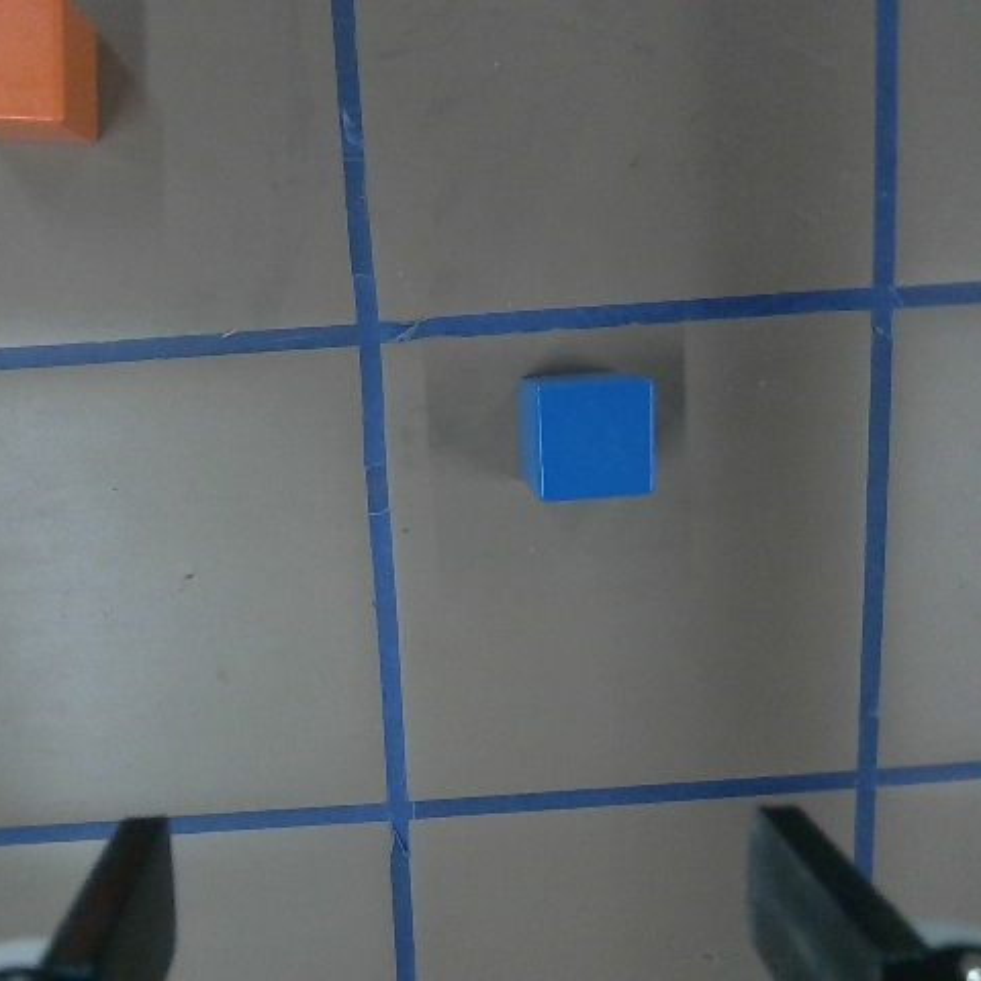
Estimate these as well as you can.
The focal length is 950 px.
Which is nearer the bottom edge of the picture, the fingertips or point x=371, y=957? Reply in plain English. Point x=371, y=957 is nearer the bottom of the picture than the fingertips.
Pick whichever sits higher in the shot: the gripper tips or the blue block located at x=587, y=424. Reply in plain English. In the shot, the blue block located at x=587, y=424 appears higher than the gripper tips.
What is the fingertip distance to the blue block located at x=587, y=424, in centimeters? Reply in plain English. Straight-line range from the fingertips to the blue block located at x=587, y=424: 26.0cm.
